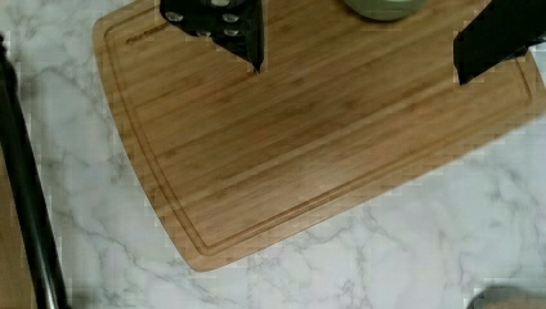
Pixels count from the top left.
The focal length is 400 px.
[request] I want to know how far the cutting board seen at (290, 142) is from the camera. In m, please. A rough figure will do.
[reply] 0.40 m
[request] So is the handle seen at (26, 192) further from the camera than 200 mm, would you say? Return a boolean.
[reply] true
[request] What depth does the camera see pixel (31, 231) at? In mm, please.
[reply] 320 mm
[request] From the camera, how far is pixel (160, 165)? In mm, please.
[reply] 400 mm
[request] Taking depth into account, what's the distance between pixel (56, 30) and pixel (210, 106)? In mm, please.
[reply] 197 mm
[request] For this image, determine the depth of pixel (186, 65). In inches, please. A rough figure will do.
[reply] 16 in
